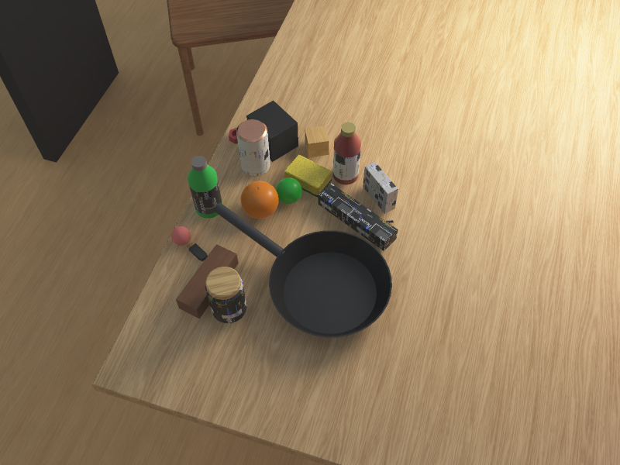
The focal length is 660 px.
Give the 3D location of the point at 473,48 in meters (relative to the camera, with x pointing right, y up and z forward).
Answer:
(0.429, 0.482, 1.722)

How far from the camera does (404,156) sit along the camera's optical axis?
1.517 metres

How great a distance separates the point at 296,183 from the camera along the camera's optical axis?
1.410 meters

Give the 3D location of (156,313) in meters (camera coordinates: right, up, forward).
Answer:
(-0.303, -0.160, 1.295)

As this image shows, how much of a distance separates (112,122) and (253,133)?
140.9 centimetres

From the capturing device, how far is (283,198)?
140.8 centimetres

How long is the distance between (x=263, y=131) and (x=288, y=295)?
0.357 metres

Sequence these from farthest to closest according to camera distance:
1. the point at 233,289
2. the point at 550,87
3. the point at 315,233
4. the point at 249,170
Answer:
the point at 550,87
the point at 249,170
the point at 315,233
the point at 233,289

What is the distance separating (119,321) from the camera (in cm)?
212.5

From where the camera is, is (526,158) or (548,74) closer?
(526,158)

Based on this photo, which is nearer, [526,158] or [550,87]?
[526,158]

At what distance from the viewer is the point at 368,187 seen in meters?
1.441

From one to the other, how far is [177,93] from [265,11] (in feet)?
2.001

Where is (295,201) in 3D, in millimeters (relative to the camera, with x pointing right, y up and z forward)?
(-31, 66, 1426)

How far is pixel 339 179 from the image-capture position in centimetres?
146.4

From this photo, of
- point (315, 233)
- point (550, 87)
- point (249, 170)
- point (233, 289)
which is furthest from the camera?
point (550, 87)

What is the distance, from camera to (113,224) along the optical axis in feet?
7.674

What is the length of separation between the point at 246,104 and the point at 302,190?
301 millimetres

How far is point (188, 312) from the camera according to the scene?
1291mm

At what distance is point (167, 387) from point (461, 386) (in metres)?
0.542

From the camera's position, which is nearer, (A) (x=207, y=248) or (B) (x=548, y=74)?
(A) (x=207, y=248)

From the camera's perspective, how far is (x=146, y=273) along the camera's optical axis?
2.224m

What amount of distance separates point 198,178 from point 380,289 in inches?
16.81
